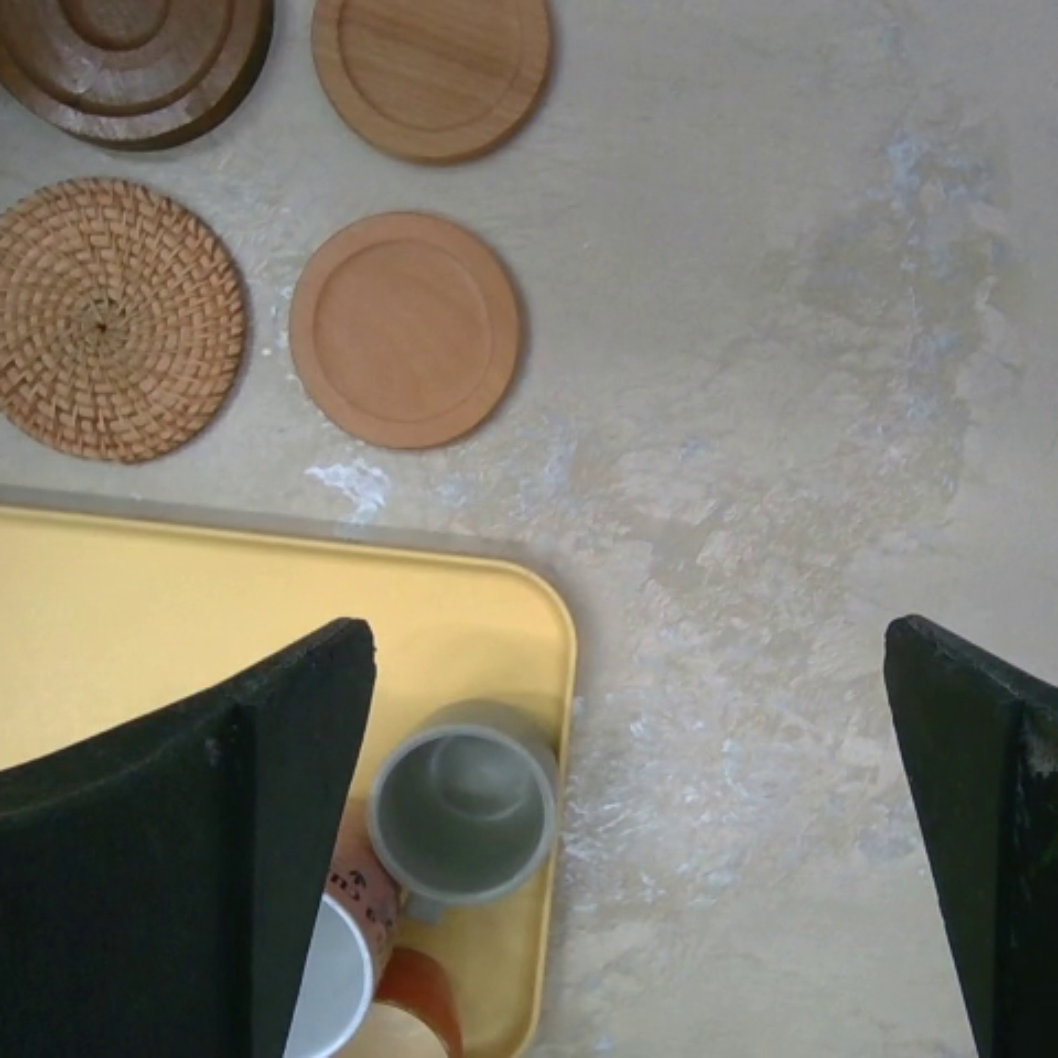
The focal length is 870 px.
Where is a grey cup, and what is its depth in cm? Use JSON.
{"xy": [466, 794], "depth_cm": 35.2}
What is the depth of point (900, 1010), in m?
0.377
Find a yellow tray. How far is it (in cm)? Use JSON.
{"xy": [62, 627], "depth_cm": 34.6}
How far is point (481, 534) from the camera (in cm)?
35.0
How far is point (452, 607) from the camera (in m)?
0.349
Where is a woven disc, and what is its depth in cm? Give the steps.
Location: (102, 296)
Opposite edges: (42, 441), (164, 197)
Span in the image = √((164 − 42)² + (441 − 197)²) = 273 px
Physical span ≈ 10.7 cm
Distance from the camera = focal length × physical span / span in the image = 870 × 10.7 / 273 = 34.1 cm
